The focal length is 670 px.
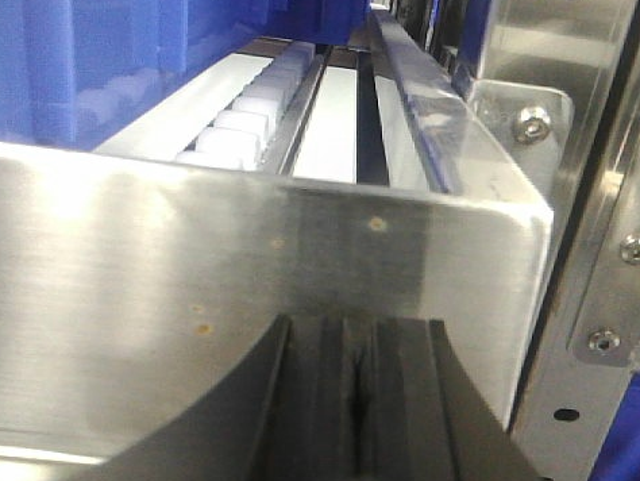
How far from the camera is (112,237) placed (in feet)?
0.390

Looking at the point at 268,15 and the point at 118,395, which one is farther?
the point at 268,15

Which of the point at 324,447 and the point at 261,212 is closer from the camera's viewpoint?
the point at 324,447

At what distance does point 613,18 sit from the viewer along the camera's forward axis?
0.229m

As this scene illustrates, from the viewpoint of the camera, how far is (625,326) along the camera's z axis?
29.1 cm

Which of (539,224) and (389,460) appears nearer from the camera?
(389,460)

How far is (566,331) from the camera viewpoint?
306 mm

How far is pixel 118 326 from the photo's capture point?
12.6 cm

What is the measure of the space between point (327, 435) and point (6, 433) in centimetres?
9.0

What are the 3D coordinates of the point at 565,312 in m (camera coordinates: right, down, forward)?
(0.112, 0.033, 0.303)

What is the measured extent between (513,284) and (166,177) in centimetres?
6.6

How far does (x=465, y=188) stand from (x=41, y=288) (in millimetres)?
81

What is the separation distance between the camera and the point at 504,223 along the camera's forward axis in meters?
0.118

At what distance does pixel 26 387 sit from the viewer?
136mm

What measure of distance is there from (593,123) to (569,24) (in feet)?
0.135

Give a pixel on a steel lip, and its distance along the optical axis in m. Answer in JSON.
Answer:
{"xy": [132, 277], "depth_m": 0.121}

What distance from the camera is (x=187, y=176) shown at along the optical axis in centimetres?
12.1

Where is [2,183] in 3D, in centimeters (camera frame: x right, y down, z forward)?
(-5.7, -1.0, 12.4)
